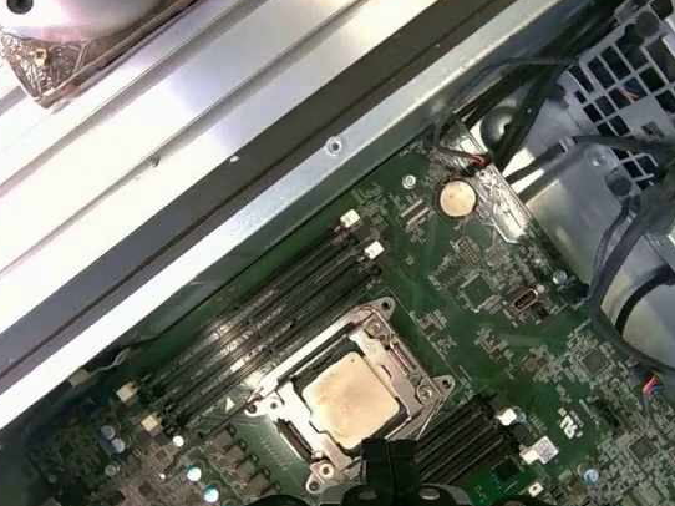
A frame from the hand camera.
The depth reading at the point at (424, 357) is 27 cm.
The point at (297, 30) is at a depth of 30 cm.
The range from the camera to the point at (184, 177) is 30 cm.
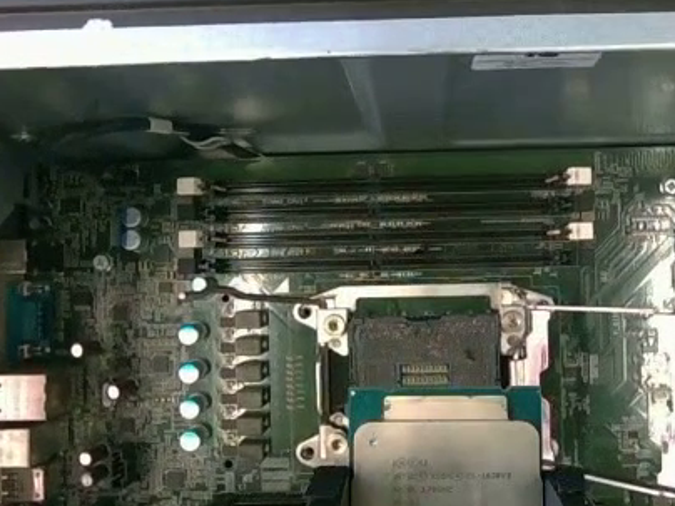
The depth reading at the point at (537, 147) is 26 cm.
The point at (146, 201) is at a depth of 28 cm.
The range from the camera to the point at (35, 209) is 28 cm.
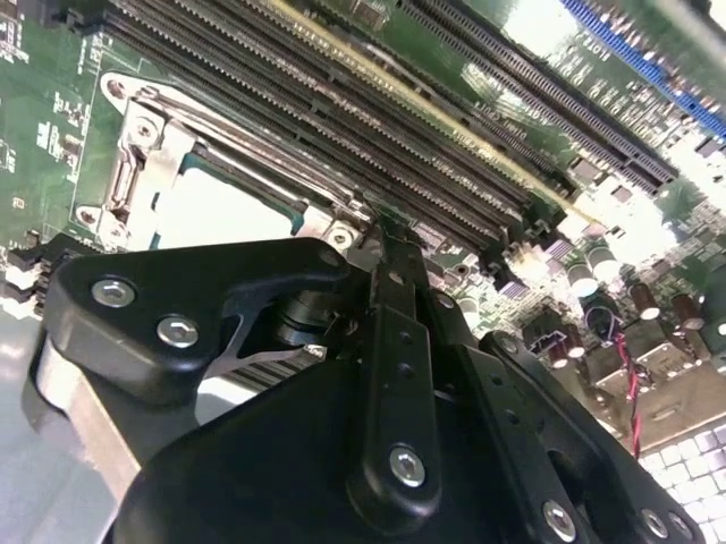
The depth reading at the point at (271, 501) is 6 cm.
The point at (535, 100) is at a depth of 11 cm.
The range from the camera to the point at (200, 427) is 6 cm.
